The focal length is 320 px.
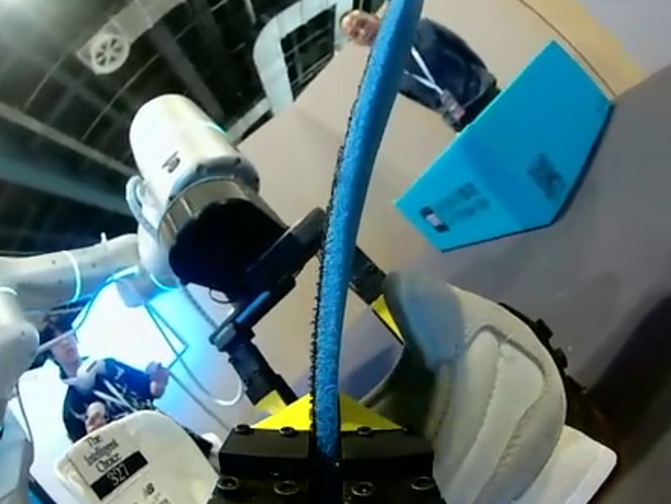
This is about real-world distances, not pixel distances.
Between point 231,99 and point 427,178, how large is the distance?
5.710 meters

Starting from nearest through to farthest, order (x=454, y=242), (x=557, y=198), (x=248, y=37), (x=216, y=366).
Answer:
(x=557, y=198)
(x=454, y=242)
(x=216, y=366)
(x=248, y=37)

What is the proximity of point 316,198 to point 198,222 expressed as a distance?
1753 millimetres

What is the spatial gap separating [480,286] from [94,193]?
18.923 feet

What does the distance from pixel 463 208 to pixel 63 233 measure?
578.6cm

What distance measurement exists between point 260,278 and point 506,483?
193mm

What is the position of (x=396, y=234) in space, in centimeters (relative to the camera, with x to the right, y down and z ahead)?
(36.7, -10.7, 188.8)

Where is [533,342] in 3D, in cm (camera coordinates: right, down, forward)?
(7.4, 3.2, 9.9)

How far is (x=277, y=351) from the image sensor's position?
1770 mm

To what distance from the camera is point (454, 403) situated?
91 mm

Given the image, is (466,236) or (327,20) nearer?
(466,236)

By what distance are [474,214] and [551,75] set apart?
0.246m

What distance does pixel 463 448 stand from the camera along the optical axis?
0.275 ft

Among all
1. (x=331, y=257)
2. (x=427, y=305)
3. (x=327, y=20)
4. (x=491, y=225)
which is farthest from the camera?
(x=327, y=20)

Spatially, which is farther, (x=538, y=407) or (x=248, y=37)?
(x=248, y=37)

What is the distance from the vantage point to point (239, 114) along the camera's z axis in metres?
5.414

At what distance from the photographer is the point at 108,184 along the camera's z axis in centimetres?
434.3

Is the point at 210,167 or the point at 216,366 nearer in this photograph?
the point at 210,167

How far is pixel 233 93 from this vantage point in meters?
5.005

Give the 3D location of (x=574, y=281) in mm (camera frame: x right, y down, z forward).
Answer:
(186, 18, 197)

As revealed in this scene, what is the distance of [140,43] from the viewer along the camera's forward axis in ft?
10.114

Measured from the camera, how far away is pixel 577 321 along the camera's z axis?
0.165 metres

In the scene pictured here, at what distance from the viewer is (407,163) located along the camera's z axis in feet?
6.208
